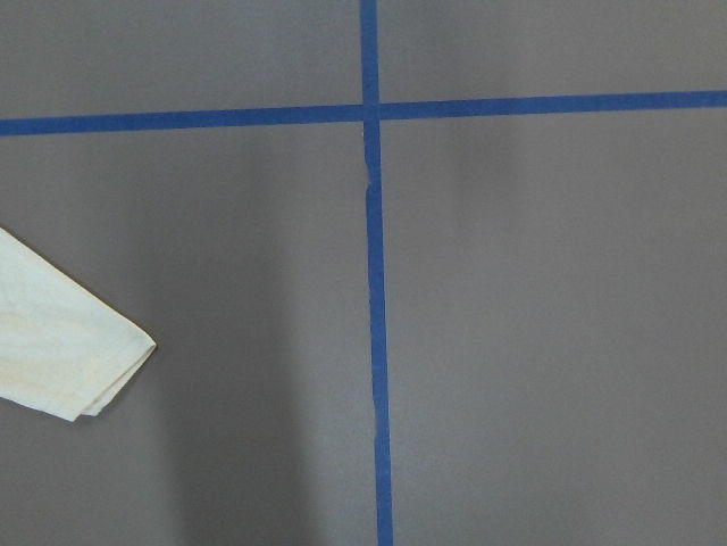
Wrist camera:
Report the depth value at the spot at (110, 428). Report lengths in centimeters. approximately 33.4 cm
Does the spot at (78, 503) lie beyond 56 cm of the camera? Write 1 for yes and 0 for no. 0
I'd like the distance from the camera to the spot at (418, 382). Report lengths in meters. approximately 0.332 m
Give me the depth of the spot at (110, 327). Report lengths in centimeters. approximately 32.7 cm
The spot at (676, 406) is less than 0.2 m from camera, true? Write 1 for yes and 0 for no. 0
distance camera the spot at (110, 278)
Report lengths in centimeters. approximately 32.6 cm
